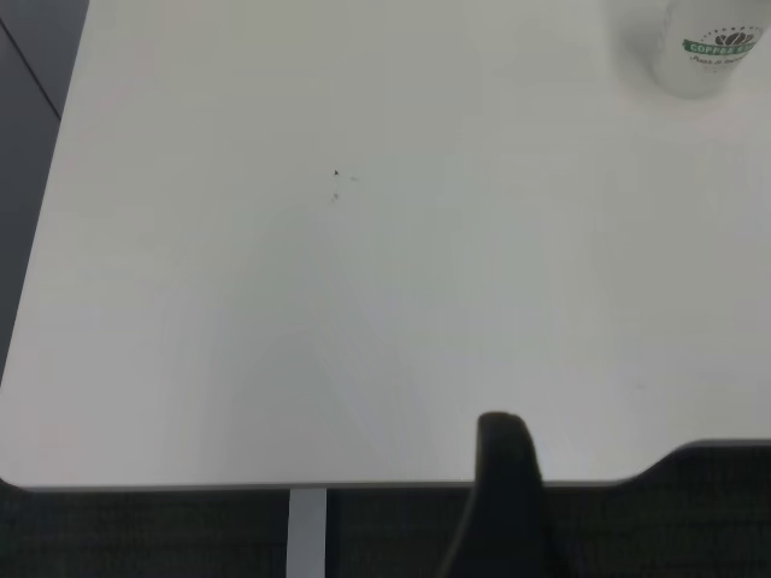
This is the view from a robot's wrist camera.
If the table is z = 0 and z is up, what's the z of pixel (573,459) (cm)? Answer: 0.0 centimetres
